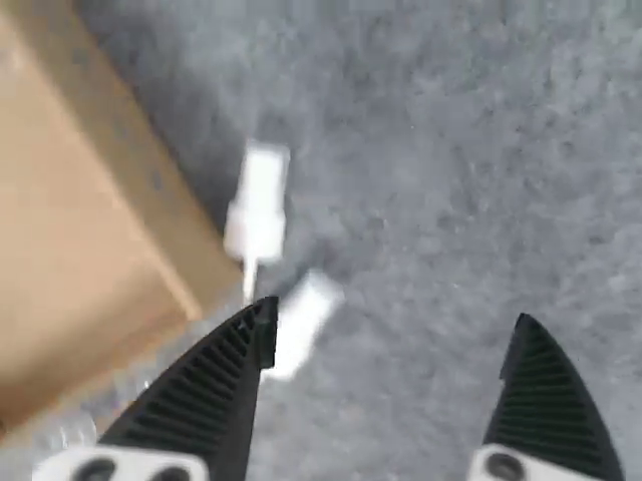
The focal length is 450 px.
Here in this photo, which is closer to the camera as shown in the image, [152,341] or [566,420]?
[566,420]

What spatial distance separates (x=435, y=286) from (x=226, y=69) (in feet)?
0.40

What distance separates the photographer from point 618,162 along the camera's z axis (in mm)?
173

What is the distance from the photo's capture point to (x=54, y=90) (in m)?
0.13

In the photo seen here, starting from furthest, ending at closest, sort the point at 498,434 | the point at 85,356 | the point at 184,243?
the point at 85,356, the point at 184,243, the point at 498,434

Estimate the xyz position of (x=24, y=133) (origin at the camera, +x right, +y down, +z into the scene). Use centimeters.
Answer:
(-12.9, -4.6, 19.2)

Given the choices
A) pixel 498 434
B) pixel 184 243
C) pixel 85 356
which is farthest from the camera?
pixel 85 356

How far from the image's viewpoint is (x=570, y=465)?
7.5 centimetres

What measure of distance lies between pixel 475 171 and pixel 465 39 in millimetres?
49

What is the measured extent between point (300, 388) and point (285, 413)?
0.55 inches

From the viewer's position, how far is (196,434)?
8.4 centimetres

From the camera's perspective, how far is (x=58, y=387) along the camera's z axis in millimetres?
184

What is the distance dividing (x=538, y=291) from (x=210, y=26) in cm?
16.9

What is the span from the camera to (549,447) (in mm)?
79

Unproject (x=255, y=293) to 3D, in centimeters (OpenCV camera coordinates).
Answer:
(-3.2, 2.2, 19.2)

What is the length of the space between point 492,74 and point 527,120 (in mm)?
22

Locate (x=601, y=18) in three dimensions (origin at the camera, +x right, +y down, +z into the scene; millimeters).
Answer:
(99, -82, 165)

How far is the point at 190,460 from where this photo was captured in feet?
0.24

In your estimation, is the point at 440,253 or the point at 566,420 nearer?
the point at 566,420

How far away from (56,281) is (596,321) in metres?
0.23

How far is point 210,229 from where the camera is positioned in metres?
0.18

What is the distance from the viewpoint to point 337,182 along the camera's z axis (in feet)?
0.59
